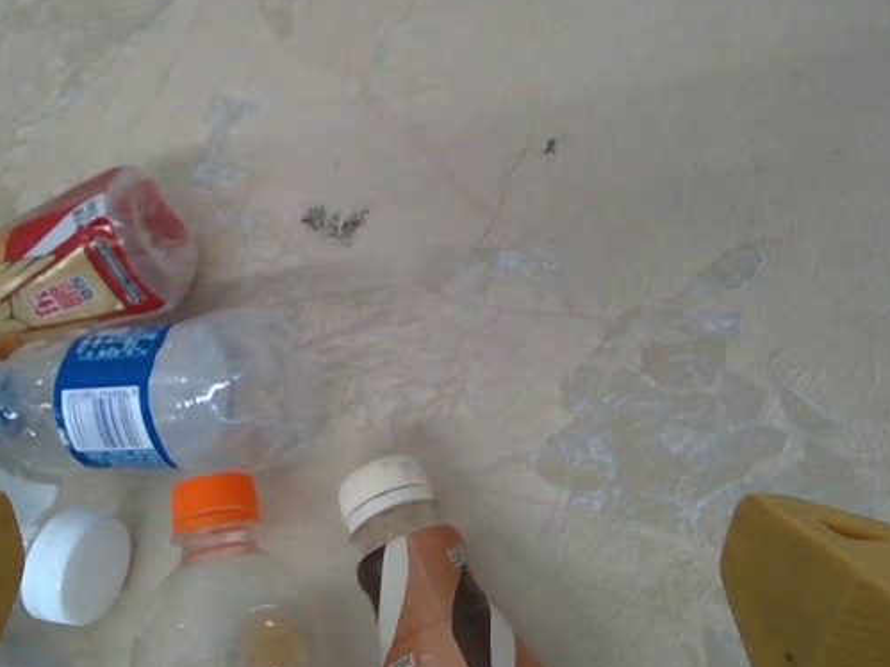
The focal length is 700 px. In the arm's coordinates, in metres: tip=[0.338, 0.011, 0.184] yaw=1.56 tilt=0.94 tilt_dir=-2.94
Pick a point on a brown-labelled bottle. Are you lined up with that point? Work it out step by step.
Brown-labelled bottle: at (432, 616)
Going straight down, the gripper lands at: (508, 572)
Offset right in the picture ≈ -0.019 m
Offset up in the picture ≈ -0.013 m
Picture right, in the arm's axes = (cos(yaw), sin(yaw)) = (cos(1.56), sin(1.56)) = (0.011, 1.000)
Picture up, in the arm's axes = (-sin(yaw), cos(yaw)) = (-1.000, 0.011)
Move = offset right · picture right + offset up · picture up = -0.019 · (0.011, 1.000) + (-0.013) · (-1.000, 0.011) = (0.013, -0.019) m
New position = tip + move = (0.338, 0.011) + (0.013, -0.019) = (0.351, -0.008) m
Distance to move = √(0.013² + (-0.019)²) = 0.023 m
Lined up (within 0.02 m)? 0.023 ≥ 0.02, so no
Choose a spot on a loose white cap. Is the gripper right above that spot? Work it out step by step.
Loose white cap: at (75, 566)
Going straight down, the gripper lands at: (508, 572)
Offset right in the picture ≈ -0.151 m
Offset up in the picture ≈ 0.001 m
Picture right, in the arm's axes = (cos(yaw), sin(yaw)) = (cos(1.56), sin(1.56)) = (0.011, 1.000)
Picture up, in the arm's axes = (-sin(yaw), cos(yaw)) = (-1.000, 0.011)
Move = offset right · picture right + offset up · picture up = -0.151 · (0.011, 1.000) + 0.001 · (-1.000, 0.011) = (-0.003, -0.151) m
New position = tip + move = (0.338, 0.011) + (-0.003, -0.151) = (0.335, -0.140) m
Distance to move = √((-0.003)² + (-0.151)²) = 0.151 m
Lined up (within 0.02 m)? 0.151 ≥ 0.02, so no
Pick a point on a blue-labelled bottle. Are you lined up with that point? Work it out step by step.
Blue-labelled bottle: at (138, 391)
Going straight down, the gripper lands at: (508, 572)
Offset right in the picture ≈ -0.118 m
Offset up in the picture ≈ 0.057 m
Picture right, in the arm's axes = (cos(yaw), sin(yaw)) = (cos(1.56), sin(1.56)) = (0.011, 1.000)
Picture up, in the arm's axes = (-sin(yaw), cos(yaw)) = (-1.000, 0.011)
Move = offset right · picture right + offset up · picture up = -0.118 · (0.011, 1.000) + 0.057 · (-1.000, 0.011) = (-0.058, -0.117) m
New position = tip + move = (0.338, 0.011) + (-0.058, -0.117) = (0.280, -0.106) m
Distance to move = √((-0.058)² + (-0.117)²) = 0.131 m
Lined up (within 0.02 m)? 0.131 ≥ 0.02, so no
